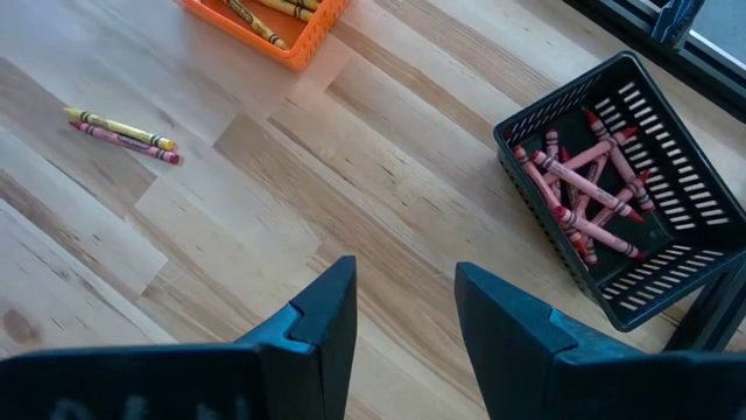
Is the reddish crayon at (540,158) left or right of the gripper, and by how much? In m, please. right 0.106m
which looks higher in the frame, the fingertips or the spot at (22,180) the spot at (22,180)
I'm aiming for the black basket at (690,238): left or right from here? right
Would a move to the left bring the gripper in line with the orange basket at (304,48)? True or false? true
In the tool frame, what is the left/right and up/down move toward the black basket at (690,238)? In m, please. right 0.219m / down 0.061m
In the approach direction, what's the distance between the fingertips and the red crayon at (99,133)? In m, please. 0.206m
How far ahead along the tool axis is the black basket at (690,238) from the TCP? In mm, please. 157mm
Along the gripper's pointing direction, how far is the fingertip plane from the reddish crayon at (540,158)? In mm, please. 176mm
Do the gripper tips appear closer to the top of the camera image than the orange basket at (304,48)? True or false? false
